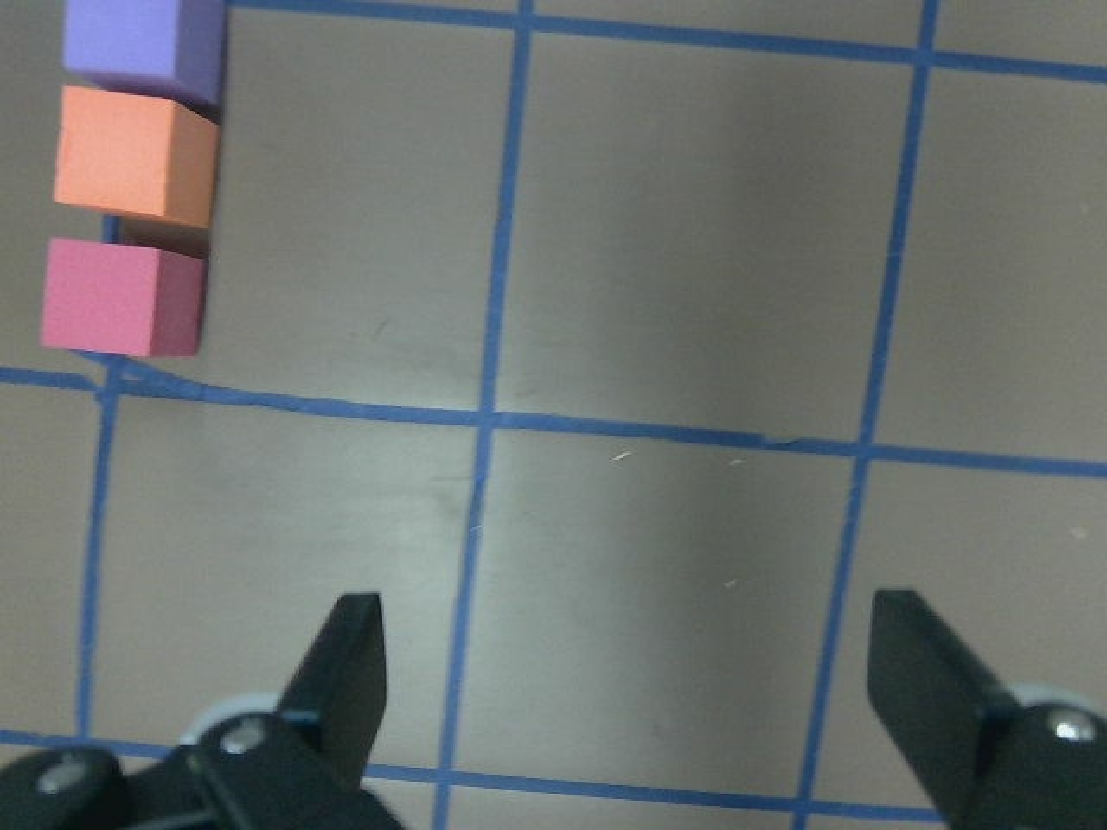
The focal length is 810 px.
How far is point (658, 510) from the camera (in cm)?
51.3
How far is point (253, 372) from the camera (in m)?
0.50
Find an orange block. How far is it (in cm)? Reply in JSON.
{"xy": [135, 154], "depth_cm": 43.5}
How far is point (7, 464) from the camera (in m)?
0.50
